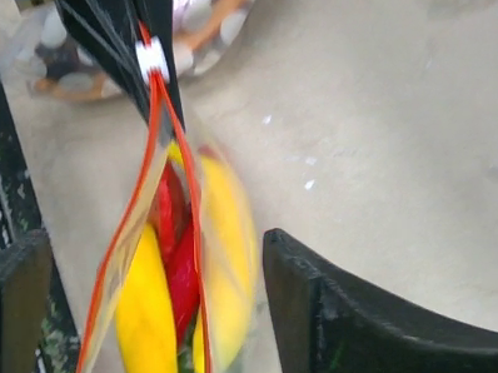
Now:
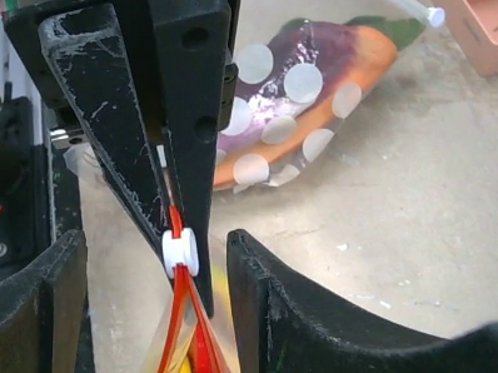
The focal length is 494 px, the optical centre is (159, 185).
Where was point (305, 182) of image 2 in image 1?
[227, 68]
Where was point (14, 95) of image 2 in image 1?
out of view
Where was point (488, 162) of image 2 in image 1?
[379, 27]
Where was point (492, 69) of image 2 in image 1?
out of view
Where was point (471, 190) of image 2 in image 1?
[368, 54]
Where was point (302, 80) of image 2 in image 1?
out of view
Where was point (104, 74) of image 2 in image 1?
moved
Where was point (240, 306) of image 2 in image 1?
on the gripper
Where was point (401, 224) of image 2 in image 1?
[314, 92]
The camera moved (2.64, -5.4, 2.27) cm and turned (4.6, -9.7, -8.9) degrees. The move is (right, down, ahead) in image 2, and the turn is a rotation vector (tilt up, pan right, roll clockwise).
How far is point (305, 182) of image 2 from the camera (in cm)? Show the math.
In image 1: (227, 68)
Lens distortion: small
With the camera's turn undone = (227, 68) rotated by (-4.6, 9.7, 8.9) degrees = (328, 124)
Disparity in y = 124 - 182 = -58 px
Pixels from centre = 124 - 185 = -61 px
Depth = (focal length × move down - pixels from centre × move ahead) / disparity = (494 × (-5.4) - (-61) × 2.27) / (-58) = (-2667.6 - (-138.47)) / (-58) = -2529.13 / (-58) = 43.6 cm
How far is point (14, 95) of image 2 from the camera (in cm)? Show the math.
In image 1: out of view, so can't triangulate
Depth by eye ≈ 58.1 cm
